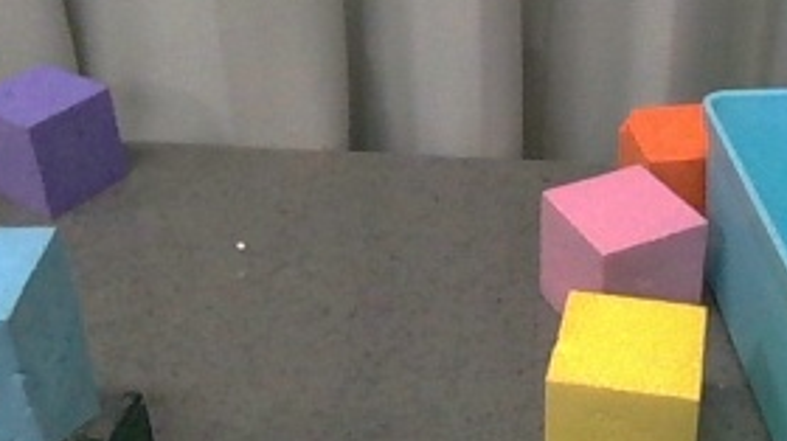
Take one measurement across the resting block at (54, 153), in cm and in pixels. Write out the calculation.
Physical span ~ 8.4 cm
Edge pixels: (21, 73), (75, 202)
Span in the image = sqrt((75 - 21)**2 + (202 - 73)**2) = 140 px
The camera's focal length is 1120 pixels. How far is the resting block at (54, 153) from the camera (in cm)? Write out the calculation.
Depth = focal length * physical span / span in the image = 1120 * 8.4 / 140 = 67.2 cm
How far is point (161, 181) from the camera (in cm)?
67.3
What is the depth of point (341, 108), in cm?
71.2
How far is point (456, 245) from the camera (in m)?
0.614
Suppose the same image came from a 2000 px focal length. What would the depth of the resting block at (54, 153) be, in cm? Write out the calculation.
Depth = focal length * physical span / span in the image = 2000 * 8.4 / 140 = 120.0 cm
